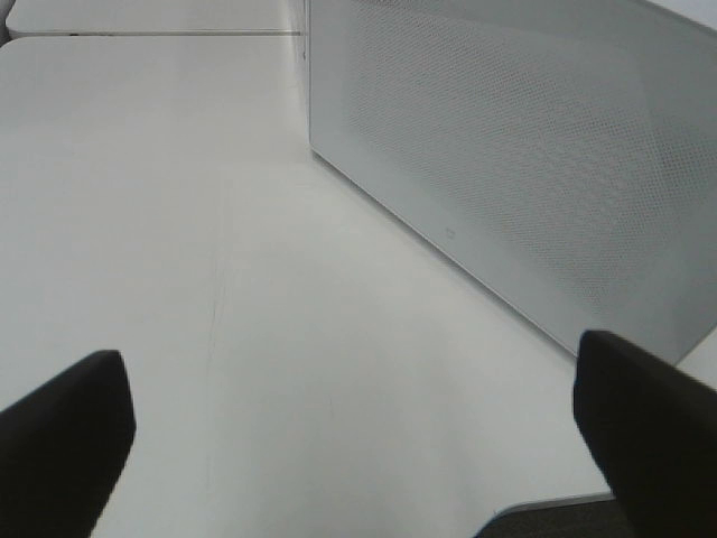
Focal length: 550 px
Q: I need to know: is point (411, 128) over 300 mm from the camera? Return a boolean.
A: true
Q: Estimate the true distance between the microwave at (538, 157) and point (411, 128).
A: 107 mm
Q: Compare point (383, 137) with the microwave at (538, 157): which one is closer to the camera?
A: the microwave at (538, 157)
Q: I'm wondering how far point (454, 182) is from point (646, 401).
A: 315 mm
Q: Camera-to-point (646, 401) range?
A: 96 mm
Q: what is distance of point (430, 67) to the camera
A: 366 mm
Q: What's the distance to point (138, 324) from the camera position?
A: 402 mm
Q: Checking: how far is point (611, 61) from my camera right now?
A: 273 mm
